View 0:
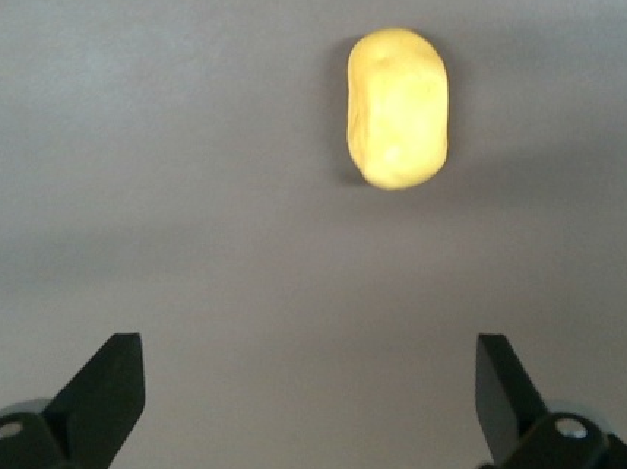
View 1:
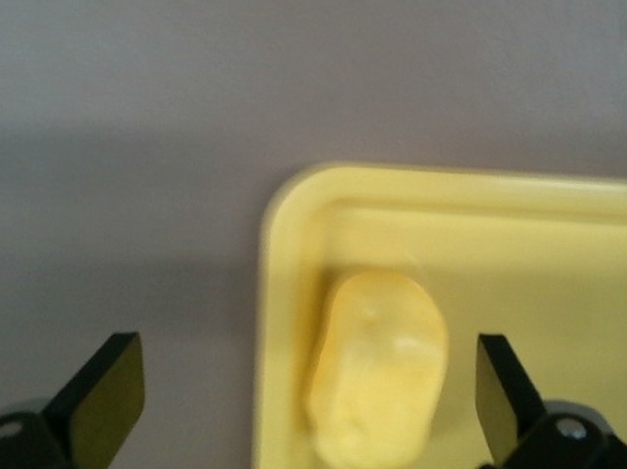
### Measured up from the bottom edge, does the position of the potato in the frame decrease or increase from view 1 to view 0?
increase

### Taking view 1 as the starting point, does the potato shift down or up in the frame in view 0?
up

